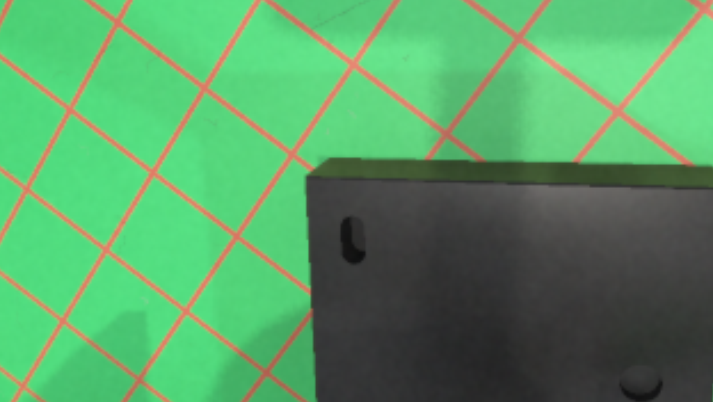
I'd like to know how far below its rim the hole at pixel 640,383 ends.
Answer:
~0.003 m
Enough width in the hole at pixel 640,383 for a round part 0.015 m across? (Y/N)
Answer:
N
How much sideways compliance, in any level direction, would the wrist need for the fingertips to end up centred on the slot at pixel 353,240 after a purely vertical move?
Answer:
~0.030 m
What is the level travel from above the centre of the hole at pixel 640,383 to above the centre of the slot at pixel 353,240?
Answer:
~0.065 m
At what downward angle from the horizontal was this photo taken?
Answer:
~69°
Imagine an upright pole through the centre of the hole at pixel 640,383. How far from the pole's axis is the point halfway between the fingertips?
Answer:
~0.058 m
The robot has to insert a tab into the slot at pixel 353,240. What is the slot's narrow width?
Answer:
~0.005 m
